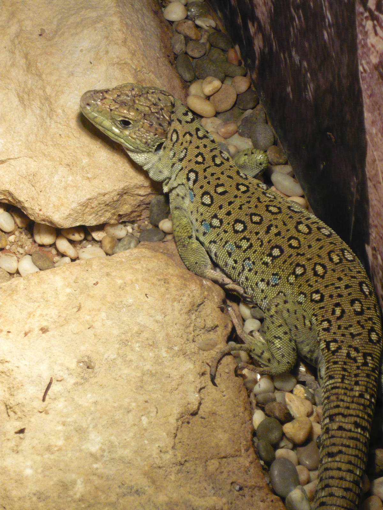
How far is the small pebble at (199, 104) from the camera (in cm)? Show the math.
Endpoints: (186, 98), (215, 113)
Physical size ≈ 2.2 cm
Size in pixels = sqrt((215 - 186)^2 + (113 - 98)^2) = 33 px
Focal length ≈ 1470 px
Depth = focal length * physical size / size in pixels = 1470 * 2.2 / 33 = 98.0 cm
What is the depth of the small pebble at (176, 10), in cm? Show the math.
Endpoints: (163, 12), (187, 12)
Physical size ≈ 1.8 cm
Size in pixels = 187 - 163 = 24 px
Depth = focal length * physical size / size in pixels = 1470 * 1.8 / 24 = 110.2 cm
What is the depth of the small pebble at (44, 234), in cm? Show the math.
Endpoints: (33, 234), (56, 234)
Physical size ≈ 1.5 cm
Size in pixels = 56 - 33 = 23 px
Depth = focal length * physical size / size in pixels = 1470 * 1.5 / 23 = 95.9 cm
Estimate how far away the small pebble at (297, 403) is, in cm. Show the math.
Endpoints: (286, 405), (312, 405)
Physical size ≈ 1.5 cm
Size in pixels = 312 - 286 = 26 px
Depth = focal length * physical size / size in pixels = 1470 * 1.5 / 26 = 84.8 cm
